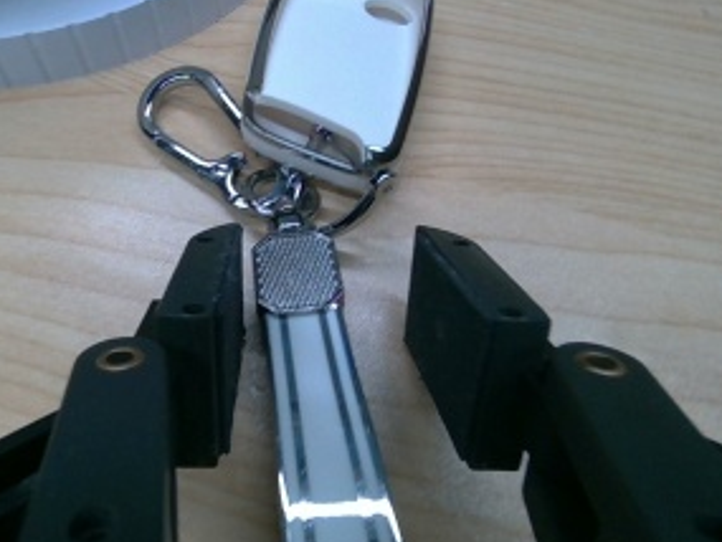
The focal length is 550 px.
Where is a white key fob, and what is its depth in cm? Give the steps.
Position in the image: (330, 94)
Edges: (258, 50), (417, 90)
Size in pixels = sqrt((417 - 258)**2 + (90 - 50)**2) = 164 px
Physical size ~ 3.6 cm
Distance from the camera = focal length * physical size / size in pixels = 550 * 3.6 / 164 = 12.1 cm
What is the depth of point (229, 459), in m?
0.099
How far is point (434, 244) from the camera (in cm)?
9.1
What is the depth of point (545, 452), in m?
0.067
